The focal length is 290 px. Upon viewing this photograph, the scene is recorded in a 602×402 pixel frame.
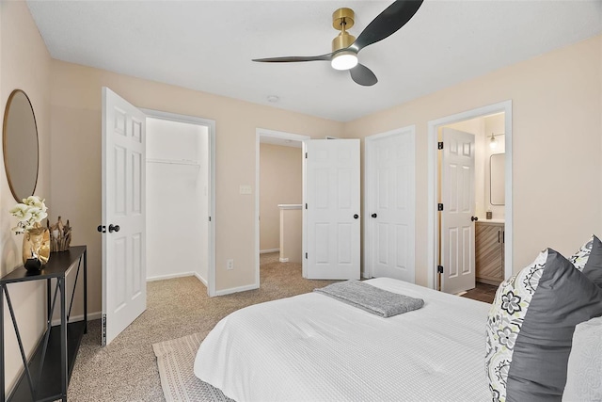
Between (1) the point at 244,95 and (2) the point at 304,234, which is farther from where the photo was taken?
(2) the point at 304,234

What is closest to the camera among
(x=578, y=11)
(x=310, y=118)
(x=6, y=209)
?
(x=6, y=209)

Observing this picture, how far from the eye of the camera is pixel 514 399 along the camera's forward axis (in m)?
0.74

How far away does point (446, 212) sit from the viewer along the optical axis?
3.56 meters

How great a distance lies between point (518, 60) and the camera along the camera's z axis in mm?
2643

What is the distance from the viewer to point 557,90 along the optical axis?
8.04 feet

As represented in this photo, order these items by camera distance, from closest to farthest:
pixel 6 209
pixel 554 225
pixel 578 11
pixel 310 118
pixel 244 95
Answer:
1. pixel 6 209
2. pixel 578 11
3. pixel 554 225
4. pixel 244 95
5. pixel 310 118

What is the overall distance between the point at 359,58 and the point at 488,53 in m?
1.08

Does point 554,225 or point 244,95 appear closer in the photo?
point 554,225

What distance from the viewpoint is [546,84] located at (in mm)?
2514

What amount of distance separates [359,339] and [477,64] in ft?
9.00

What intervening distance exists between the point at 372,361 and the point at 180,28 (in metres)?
2.45

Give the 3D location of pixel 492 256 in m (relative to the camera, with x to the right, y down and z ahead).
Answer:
(2.55, 0.74, 3.90)

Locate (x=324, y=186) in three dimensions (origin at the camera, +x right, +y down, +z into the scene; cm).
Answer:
(35, -21, 429)

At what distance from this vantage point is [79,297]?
2.72m

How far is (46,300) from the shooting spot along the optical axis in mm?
2324

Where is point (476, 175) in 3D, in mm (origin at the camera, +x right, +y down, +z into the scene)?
(2651, -384, 4426)

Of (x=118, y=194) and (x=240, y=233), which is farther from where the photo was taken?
(x=240, y=233)

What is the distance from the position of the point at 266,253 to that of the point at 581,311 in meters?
5.78

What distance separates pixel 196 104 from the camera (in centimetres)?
336

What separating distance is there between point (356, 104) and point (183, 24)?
2358mm

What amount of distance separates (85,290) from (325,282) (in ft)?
8.94

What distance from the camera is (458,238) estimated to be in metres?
3.71
